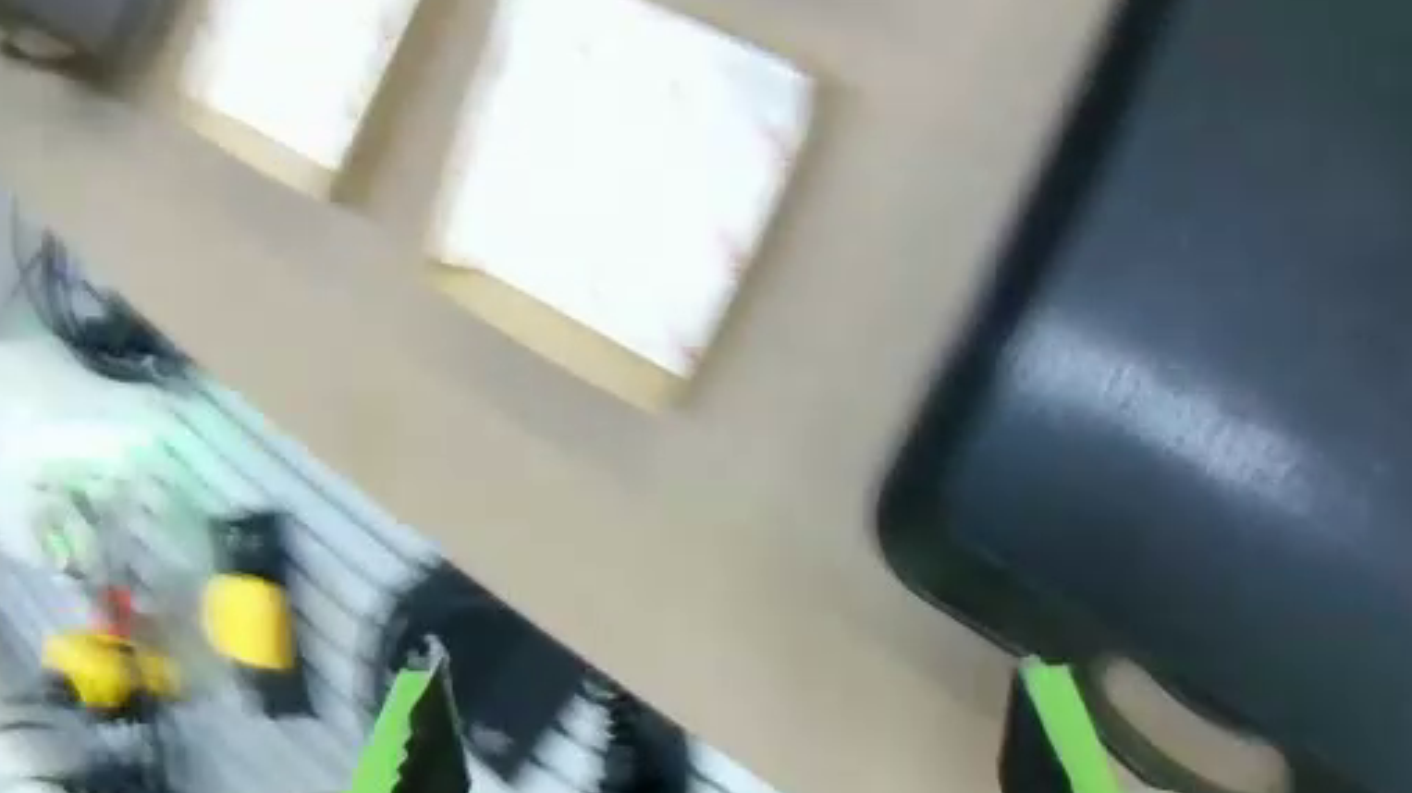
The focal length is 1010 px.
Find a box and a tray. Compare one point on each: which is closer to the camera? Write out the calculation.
Box: pixel (625, 153), depth ~ 40.8 cm
Tray: pixel (1291, 281), depth ~ 31.3 cm
Depths: 31.3 < 40.8
Answer: tray
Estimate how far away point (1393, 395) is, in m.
0.30
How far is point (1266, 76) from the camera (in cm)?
31.2
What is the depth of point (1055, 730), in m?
0.11
